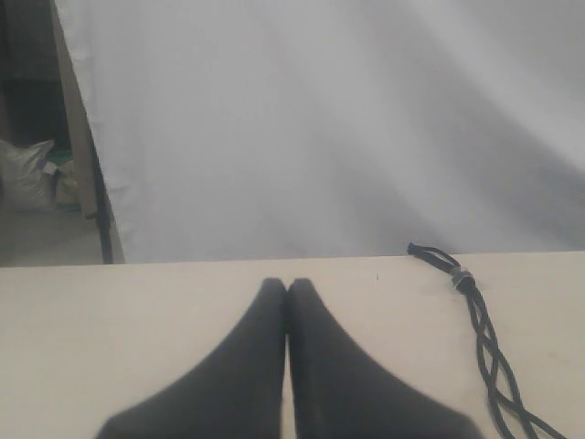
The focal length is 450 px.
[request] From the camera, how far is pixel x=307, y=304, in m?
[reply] The camera is 0.098 metres from pixel x=307, y=304.
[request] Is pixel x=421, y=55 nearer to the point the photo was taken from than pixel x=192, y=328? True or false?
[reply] False.
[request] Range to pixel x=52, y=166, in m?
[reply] 2.193 metres or so.
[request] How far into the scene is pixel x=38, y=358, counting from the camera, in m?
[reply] That's 0.481 metres.
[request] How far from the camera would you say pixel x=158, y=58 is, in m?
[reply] I'd estimate 0.797 metres.
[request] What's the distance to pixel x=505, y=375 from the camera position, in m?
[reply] Somewhere near 0.454 metres.
